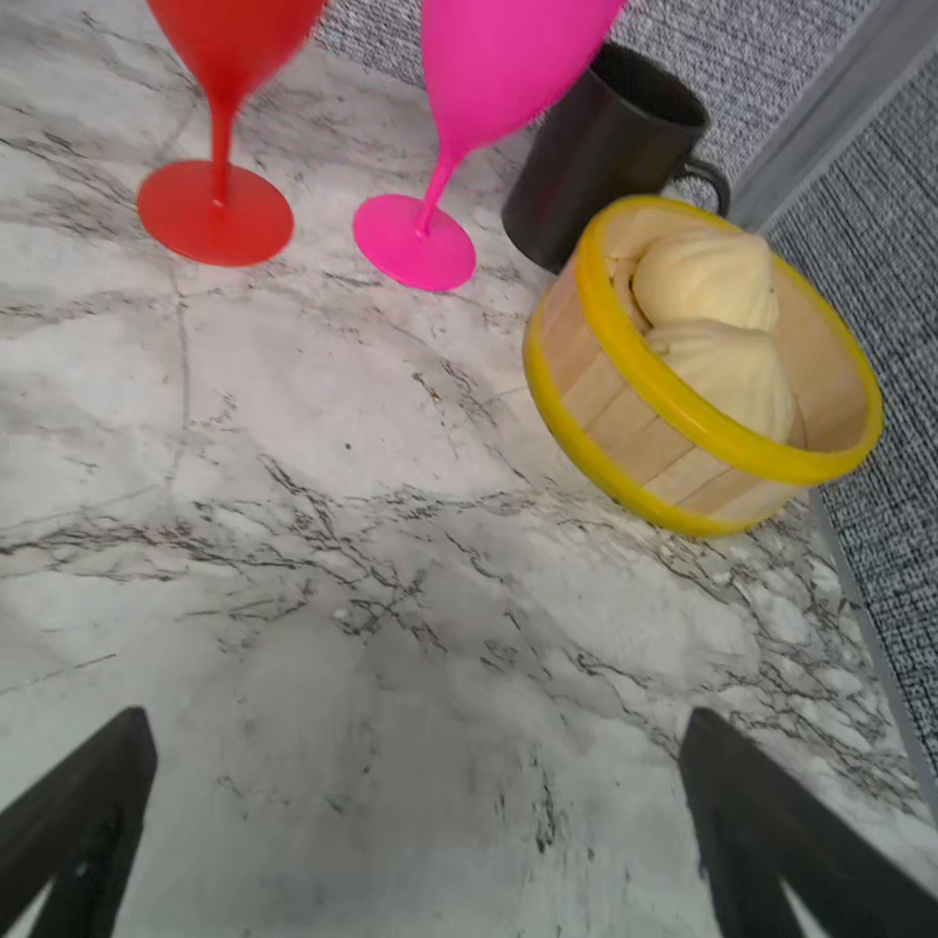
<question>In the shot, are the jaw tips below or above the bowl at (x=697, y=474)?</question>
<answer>below</answer>
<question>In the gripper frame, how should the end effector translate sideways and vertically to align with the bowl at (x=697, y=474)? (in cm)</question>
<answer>right by 11.7 and down by 3.0</answer>
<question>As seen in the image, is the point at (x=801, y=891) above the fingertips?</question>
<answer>no</answer>
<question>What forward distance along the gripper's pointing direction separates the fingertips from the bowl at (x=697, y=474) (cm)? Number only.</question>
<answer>14.1</answer>
